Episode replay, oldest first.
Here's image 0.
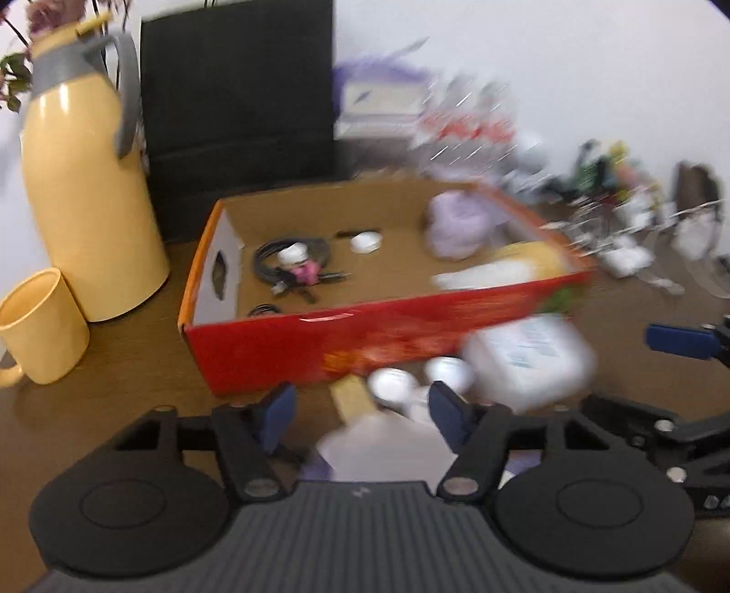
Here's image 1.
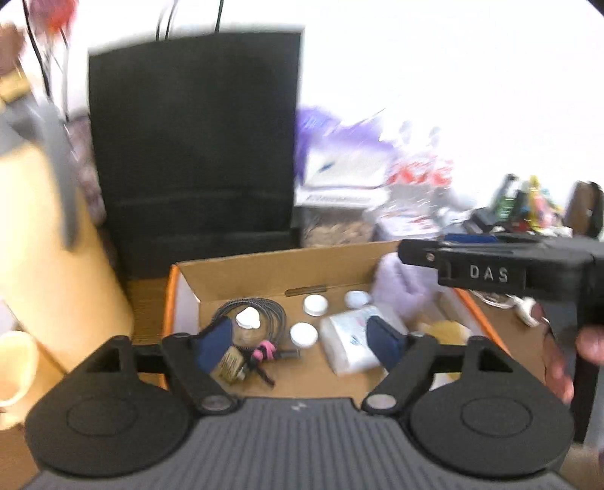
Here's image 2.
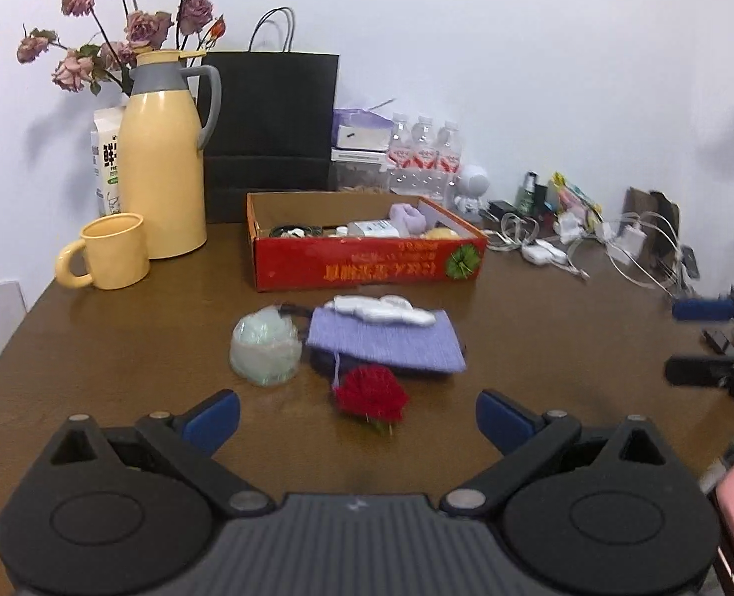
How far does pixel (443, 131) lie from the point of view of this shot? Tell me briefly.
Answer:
I'd estimate 77.6 cm.
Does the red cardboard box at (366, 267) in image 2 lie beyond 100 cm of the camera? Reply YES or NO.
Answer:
NO
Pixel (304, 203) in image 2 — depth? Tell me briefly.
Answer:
62.4 cm from the camera.
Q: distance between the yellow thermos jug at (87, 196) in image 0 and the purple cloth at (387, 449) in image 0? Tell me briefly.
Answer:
Roughly 31.8 cm in a straight line.
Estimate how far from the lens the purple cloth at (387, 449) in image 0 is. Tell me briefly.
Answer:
The purple cloth at (387, 449) in image 0 sits about 17.2 cm away.
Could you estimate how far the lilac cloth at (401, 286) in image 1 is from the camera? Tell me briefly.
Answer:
Around 32.4 cm.
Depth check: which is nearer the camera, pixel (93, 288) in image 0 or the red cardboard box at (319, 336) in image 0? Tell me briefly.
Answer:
The red cardboard box at (319, 336) in image 0 sits closer.
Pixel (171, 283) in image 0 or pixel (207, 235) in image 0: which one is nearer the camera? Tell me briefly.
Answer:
Closer: pixel (207, 235) in image 0
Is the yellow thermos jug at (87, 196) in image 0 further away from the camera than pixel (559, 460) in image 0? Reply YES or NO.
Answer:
YES
